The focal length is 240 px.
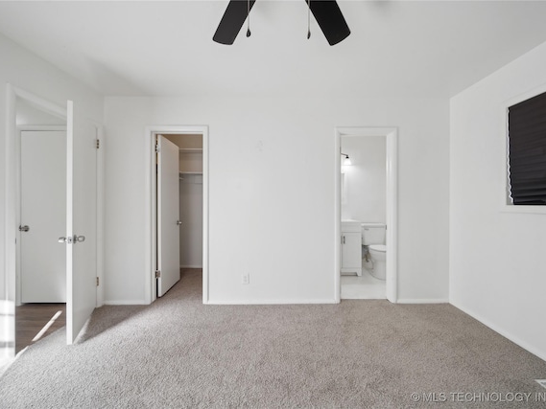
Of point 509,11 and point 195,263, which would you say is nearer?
point 509,11

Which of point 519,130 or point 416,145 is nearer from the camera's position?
point 519,130

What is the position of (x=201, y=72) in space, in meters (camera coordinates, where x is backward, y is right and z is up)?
(-2.28, -0.66, 1.23)

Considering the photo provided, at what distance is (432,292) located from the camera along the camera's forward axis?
280cm

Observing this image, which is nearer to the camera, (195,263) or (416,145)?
(416,145)

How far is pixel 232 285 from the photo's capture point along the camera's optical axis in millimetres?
2836

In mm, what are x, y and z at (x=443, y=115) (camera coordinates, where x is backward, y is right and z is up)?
(-2782, 1993, 1040)

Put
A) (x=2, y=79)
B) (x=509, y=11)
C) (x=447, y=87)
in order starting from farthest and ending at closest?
(x=447, y=87)
(x=2, y=79)
(x=509, y=11)

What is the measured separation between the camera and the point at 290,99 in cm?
280

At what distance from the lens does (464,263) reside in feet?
8.46

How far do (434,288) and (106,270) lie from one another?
12.4 ft

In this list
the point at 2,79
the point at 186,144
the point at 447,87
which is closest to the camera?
the point at 2,79

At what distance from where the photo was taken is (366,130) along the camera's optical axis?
2804 mm

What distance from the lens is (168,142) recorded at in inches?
124

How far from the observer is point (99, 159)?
270 centimetres

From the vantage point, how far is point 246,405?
1428 mm

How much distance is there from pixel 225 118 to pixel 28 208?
2459 mm

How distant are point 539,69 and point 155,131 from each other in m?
3.56

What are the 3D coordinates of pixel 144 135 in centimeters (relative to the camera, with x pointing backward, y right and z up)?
(-284, -148, 79)

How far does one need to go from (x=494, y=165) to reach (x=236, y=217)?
2617 mm

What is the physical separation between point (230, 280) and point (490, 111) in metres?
3.15

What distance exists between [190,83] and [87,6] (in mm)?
1022

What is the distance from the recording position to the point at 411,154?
2792mm
